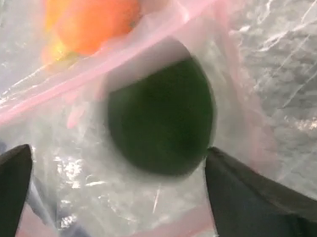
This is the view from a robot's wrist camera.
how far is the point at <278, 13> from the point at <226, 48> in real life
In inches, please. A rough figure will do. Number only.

2

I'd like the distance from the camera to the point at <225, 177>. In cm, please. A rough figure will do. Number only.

12

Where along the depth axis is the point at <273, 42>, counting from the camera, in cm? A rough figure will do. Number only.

23

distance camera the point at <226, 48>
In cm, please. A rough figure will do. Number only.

26

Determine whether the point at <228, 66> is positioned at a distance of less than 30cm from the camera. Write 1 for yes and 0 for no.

1

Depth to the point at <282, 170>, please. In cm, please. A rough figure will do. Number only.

25

